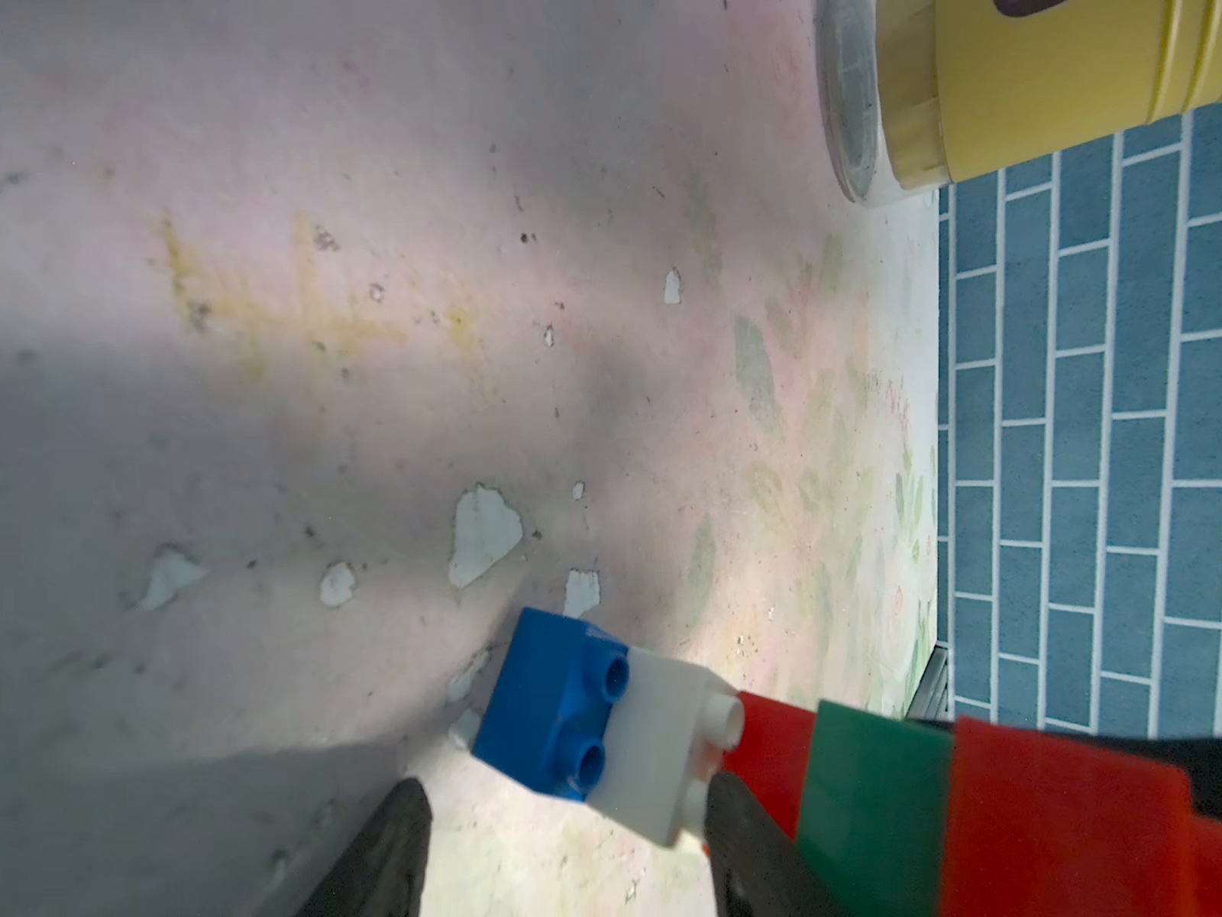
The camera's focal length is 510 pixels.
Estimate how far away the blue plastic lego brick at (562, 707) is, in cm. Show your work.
True span ~ 2.4 cm
Opposite edges: (497, 683), (606, 723)
Span in the image = sqrt((606 - 497)**2 + (723 - 683)**2) = 116 px
Depth = focal length * true span / span in the image = 510 * 2.4 / 116 = 10.6 cm
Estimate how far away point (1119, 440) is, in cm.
51.1
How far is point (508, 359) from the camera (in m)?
0.109
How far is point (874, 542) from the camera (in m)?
0.350
